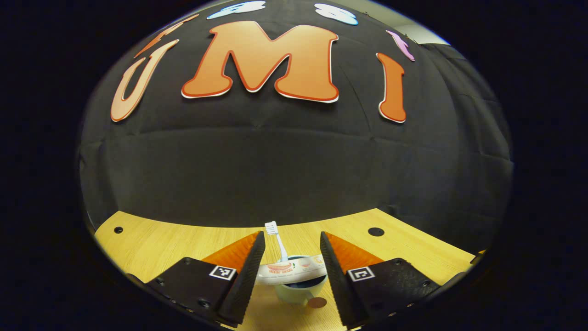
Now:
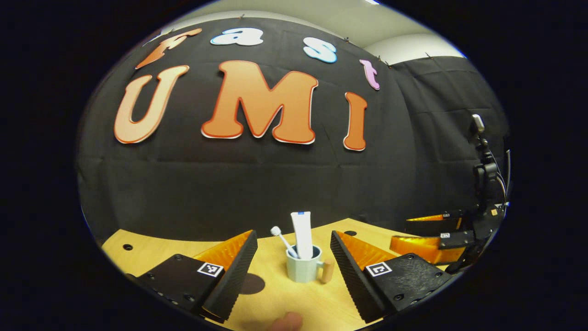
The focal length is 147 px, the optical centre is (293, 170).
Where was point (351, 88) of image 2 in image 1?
[383, 51]
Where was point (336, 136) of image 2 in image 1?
[368, 99]
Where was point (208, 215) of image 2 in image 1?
[194, 196]
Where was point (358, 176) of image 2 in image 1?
[395, 156]
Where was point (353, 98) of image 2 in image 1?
[387, 60]
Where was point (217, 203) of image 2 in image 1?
[203, 181]
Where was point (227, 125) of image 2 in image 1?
[211, 81]
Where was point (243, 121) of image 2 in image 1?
[233, 75]
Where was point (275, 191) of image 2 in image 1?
[280, 168]
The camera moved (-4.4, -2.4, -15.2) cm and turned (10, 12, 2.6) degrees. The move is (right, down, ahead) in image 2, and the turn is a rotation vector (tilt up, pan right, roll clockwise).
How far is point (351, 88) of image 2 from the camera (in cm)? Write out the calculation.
In image 1: (383, 51)
Lens distortion: too large to triangulate
Depth by eye ≈ 60.6 cm
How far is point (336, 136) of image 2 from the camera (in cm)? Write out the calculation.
In image 1: (368, 99)
Lens distortion: too large to triangulate
Depth by eye ≈ 56.8 cm
